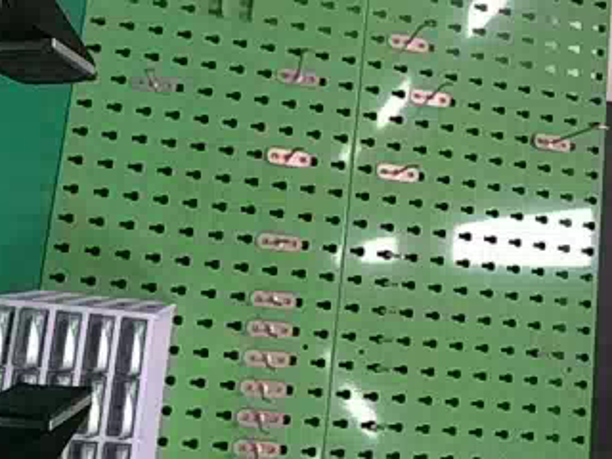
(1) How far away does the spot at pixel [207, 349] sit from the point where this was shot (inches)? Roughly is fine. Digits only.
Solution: 27
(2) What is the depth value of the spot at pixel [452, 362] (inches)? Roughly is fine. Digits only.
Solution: 29
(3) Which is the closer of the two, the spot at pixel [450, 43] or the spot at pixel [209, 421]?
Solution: spot at pixel [209, 421]
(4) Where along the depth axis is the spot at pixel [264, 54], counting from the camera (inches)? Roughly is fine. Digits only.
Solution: 29
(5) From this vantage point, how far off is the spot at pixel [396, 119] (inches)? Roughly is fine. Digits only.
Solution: 31
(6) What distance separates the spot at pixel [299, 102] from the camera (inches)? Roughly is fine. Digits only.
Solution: 29
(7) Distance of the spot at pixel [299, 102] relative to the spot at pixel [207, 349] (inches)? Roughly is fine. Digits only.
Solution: 18
